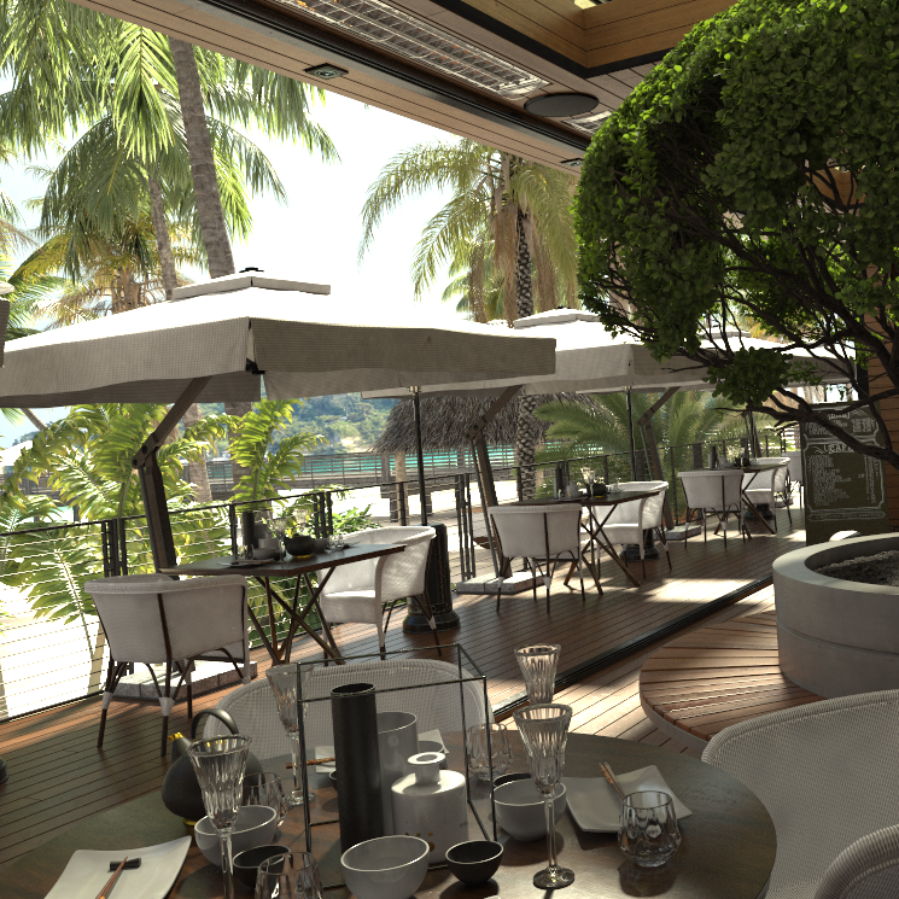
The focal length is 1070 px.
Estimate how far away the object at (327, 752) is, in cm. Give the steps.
Edge pixels: (308, 762), (443, 741)
Physical span ~ 25.9 cm
Apparent span = sqrt((443 - 308)**2 + (762 - 741)**2) = 137 px
Distance from the camera = focal length * physical span / apparent span = 1070 * 25.9 / 137 = 202.3 cm
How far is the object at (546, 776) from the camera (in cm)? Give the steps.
Edge pixels: (541, 704), (545, 888)
Physical span ~ 25.0 cm
Apparent span = sqrt((545 - 541)**2 + (888 - 704)**2) = 184 px
Distance from the camera = focal length * physical span / apparent span = 1070 * 25.0 / 184 = 145.4 cm
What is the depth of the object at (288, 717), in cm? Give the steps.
Edge pixels: (280, 665), (302, 804)
Physical span ~ 24.2 cm
Apparent span = sqrt((302 - 280)**2 + (804 - 665)**2) = 141 px
Distance from the camera = focal length * physical span / apparent span = 1070 * 24.2 / 141 = 183.6 cm
